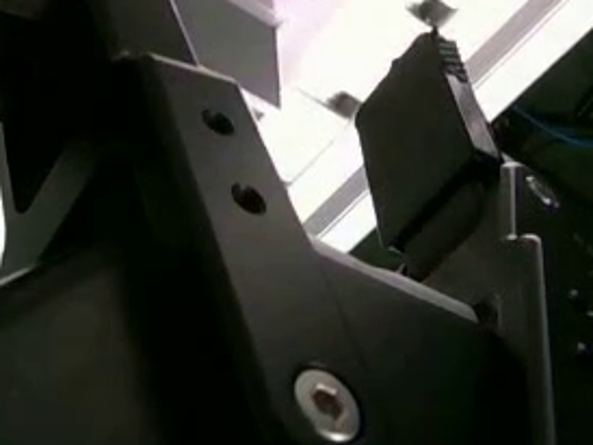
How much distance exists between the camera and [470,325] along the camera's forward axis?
101mm

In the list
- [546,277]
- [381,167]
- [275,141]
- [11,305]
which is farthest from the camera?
[275,141]

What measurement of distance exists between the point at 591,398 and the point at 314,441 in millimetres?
39

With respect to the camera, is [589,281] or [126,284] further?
[589,281]

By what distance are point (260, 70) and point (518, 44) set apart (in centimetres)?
8.5

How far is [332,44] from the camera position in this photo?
25.0 centimetres

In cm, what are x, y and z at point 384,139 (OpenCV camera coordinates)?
(1.6, -1.5, 15.7)

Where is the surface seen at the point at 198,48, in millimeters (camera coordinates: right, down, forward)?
(-24, -42, 205)

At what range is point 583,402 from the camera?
9.1cm

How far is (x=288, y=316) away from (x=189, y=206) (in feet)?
0.046

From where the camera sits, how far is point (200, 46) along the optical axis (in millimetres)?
206

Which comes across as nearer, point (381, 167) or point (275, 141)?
point (381, 167)

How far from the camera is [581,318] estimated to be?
0.344 ft

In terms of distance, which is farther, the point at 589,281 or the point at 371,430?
the point at 589,281

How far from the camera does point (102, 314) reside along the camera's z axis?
7.5 cm

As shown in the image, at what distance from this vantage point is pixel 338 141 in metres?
0.276

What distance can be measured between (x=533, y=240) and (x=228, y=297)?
0.176 ft

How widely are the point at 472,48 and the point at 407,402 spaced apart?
0.614ft

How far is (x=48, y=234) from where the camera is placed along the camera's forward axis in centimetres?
10.2

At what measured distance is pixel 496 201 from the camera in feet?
0.421

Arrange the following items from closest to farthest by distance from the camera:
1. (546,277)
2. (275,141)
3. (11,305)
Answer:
(11,305), (546,277), (275,141)

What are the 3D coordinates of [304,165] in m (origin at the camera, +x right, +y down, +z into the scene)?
(0.002, -0.019, 0.282)

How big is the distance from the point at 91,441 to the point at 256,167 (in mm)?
36
